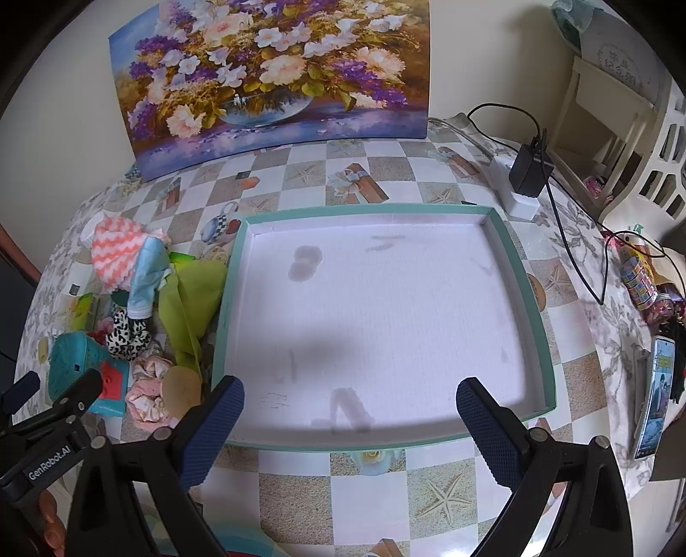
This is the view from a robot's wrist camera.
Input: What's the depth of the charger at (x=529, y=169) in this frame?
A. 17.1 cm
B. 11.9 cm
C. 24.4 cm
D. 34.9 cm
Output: C
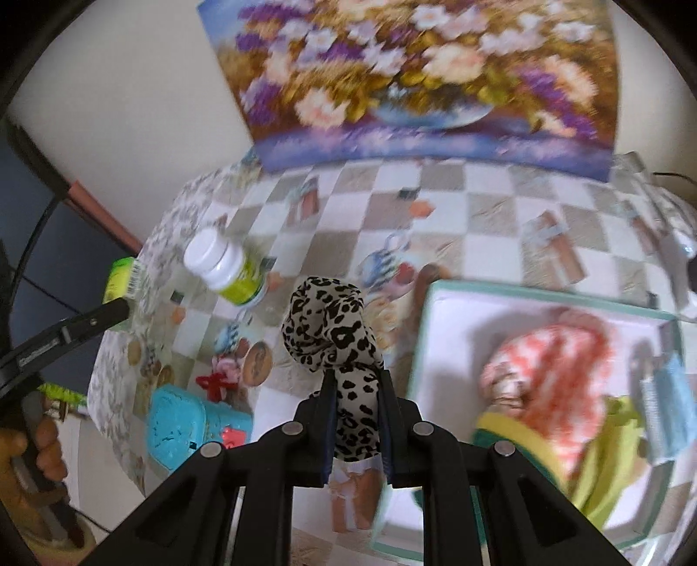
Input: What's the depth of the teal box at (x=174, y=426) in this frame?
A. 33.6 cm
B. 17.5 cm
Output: B
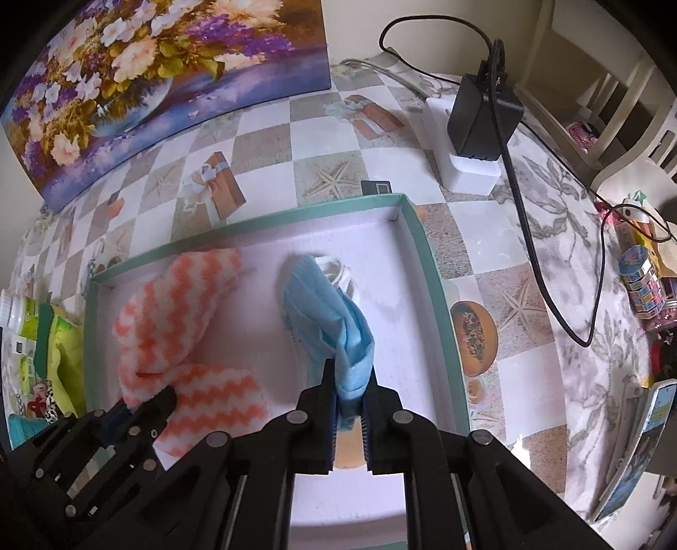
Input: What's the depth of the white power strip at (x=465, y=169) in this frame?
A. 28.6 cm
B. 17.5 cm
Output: B
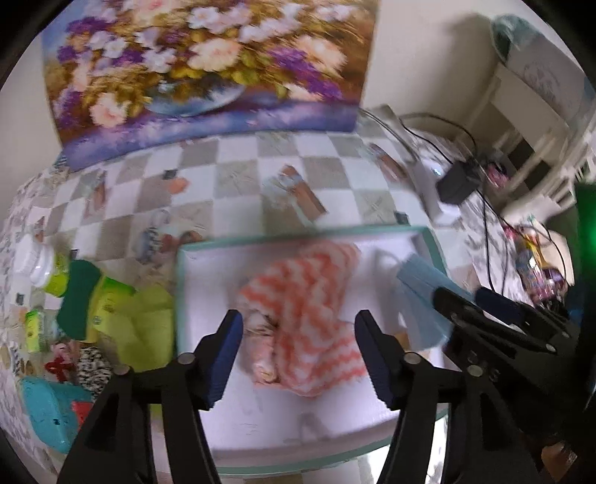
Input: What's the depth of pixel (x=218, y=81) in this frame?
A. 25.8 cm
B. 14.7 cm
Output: A
